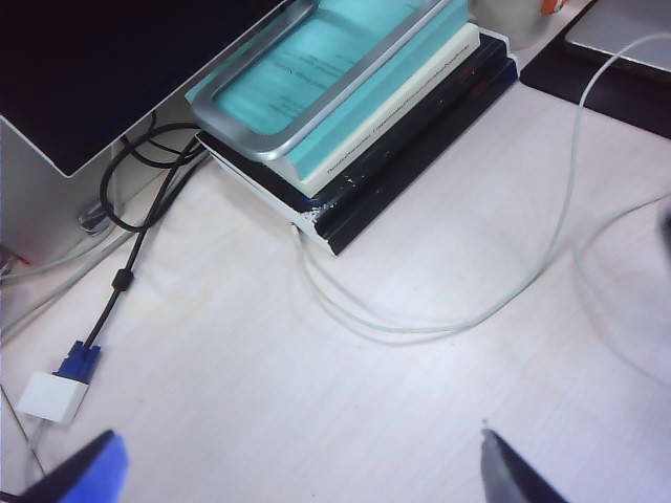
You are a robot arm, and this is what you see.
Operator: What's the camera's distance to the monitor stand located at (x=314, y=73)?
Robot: Around 47.5 cm.
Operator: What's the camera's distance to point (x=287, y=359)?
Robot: Around 43.0 cm.
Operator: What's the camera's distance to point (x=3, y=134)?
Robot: Around 45.8 cm.
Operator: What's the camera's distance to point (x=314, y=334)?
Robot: Around 43.6 cm.
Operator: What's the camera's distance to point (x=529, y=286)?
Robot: Around 40.8 cm.
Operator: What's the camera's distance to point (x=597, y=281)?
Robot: Around 39.6 cm.
